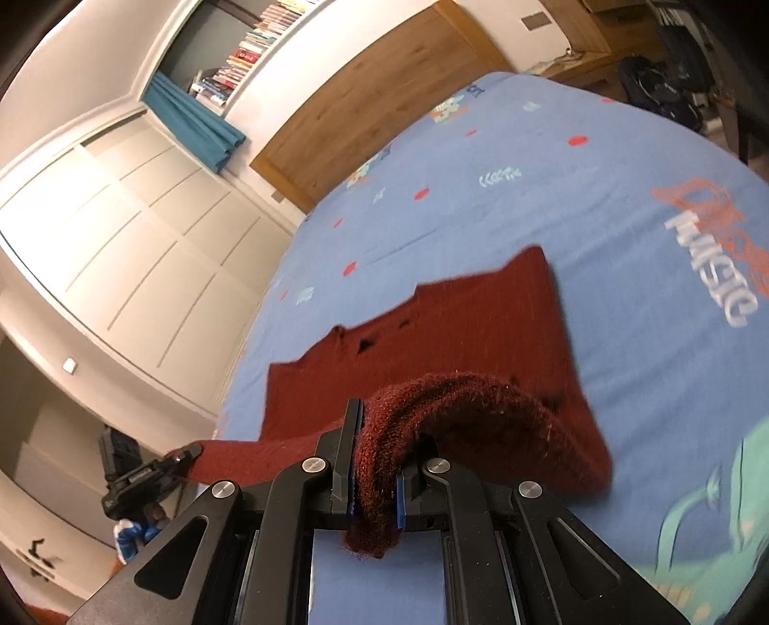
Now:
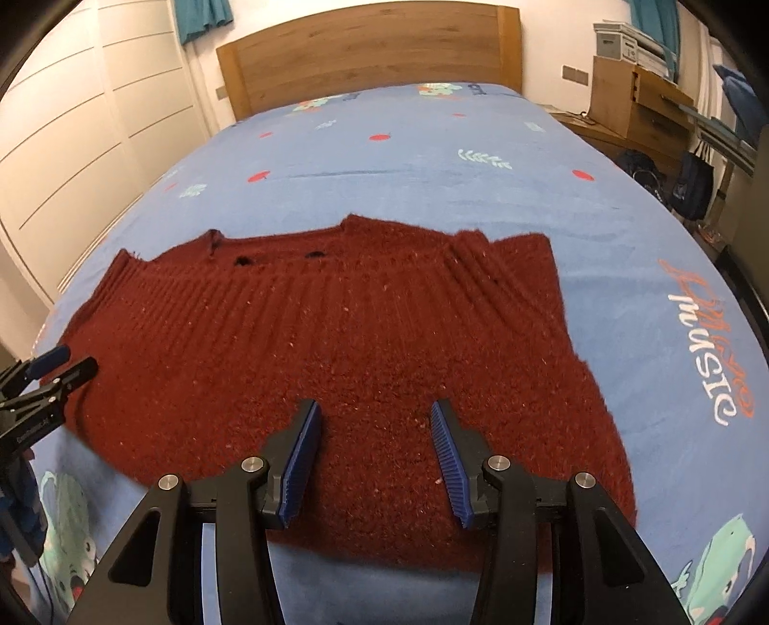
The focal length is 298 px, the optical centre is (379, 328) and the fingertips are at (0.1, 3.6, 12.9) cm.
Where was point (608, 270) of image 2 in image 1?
[604, 235]
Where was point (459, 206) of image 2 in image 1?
[489, 238]
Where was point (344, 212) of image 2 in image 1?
[414, 282]
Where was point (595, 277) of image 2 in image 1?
[593, 249]
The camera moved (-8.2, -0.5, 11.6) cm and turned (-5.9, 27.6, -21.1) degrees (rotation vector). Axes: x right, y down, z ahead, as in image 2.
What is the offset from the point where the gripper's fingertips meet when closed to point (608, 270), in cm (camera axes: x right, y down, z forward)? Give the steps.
Same point in image 1: (604, 235)
Lens distortion: large, but it mostly cancels out here
Corrected for the turn = (604, 235) rotated by (5.9, -27.6, 21.1) degrees = (452, 273)
Parallax in x = 452 − 608 = -156 px
Pixels from centre = 452 − 379 = 73 px
Depth = (focal length × move right − pixels from centre × move ahead) ÷ parallax = (298 × (-8.2) − 73 × 11.6) ÷ (-156) = (-2443.6 − 846.8) ÷ (-156) = -3290.4 ÷ (-156) = 21.1 cm
Right of the camera ≈ 21.2 cm
Down from the camera ≈ -5.4 cm
Offset = (right, down, depth) − fingertips = (21.2, -5.4, 21.1) − (0.1, 3.6, 12.9) = (21.1, -9.0, 8.2) cm
Is that point where the fingertips would close? no
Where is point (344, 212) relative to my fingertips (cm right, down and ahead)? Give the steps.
Same point in image 1: (414, 282)
Lens distortion: too large to triangulate
Depth ≈ 31.1 cm
Right of the camera ≈ -3.8 cm
Down from the camera ≈ -12.9 cm
Offset = (right, down, depth) − fingertips = (-3.8, -12.9, 31.1) − (0.1, 3.6, 12.9) = (-3.9, -16.5, 18.2) cm
Is that point where the fingertips would close? no
